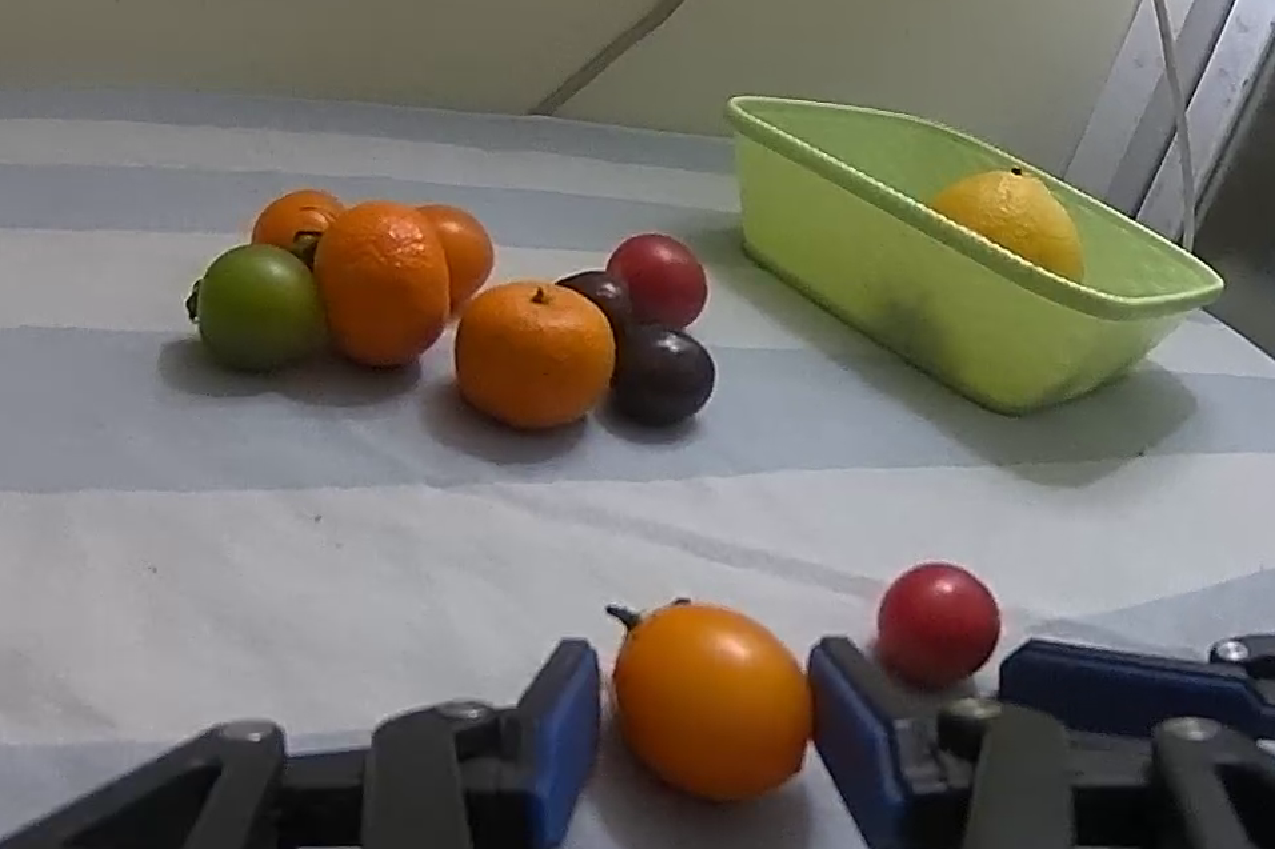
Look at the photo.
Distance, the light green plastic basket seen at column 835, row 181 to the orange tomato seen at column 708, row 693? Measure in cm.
21.2
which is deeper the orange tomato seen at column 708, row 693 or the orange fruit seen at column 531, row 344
orange fruit
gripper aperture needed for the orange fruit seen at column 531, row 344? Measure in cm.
3.6
